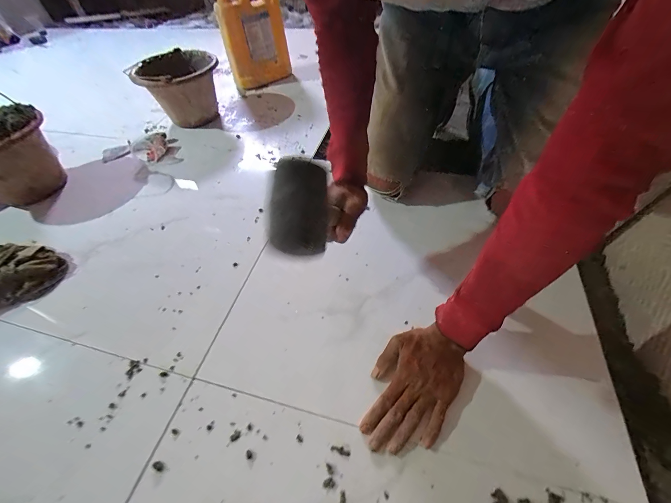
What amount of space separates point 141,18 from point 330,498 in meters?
2.82

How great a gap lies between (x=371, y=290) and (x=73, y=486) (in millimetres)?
497

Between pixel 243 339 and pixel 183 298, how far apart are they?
155 millimetres

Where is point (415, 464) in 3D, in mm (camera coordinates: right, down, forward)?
(102, 270, 363)

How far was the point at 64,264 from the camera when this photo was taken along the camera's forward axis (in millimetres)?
606

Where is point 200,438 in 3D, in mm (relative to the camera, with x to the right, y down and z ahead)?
(-187, 259, 398)

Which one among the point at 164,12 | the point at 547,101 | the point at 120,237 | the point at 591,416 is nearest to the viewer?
the point at 591,416

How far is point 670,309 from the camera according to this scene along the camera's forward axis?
426 millimetres

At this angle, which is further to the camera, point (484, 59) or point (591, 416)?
point (484, 59)

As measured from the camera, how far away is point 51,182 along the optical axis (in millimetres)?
864

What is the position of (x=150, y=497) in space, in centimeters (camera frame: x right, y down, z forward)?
(-23.4, 31.1, 36.3)

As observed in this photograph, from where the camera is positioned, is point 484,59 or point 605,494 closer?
point 605,494

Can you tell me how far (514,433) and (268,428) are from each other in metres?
0.33

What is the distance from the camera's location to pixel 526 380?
0.42m

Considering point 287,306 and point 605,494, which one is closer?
point 605,494

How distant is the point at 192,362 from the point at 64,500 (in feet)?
0.67

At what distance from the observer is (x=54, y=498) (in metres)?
0.37

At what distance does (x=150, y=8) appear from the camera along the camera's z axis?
80.65 inches

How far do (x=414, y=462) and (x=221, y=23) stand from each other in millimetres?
1287

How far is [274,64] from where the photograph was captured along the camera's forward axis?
1094 millimetres

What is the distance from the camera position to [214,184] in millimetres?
765

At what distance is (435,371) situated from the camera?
1.327ft

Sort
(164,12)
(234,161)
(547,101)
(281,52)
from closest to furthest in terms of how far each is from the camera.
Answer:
(547,101) < (234,161) < (281,52) < (164,12)
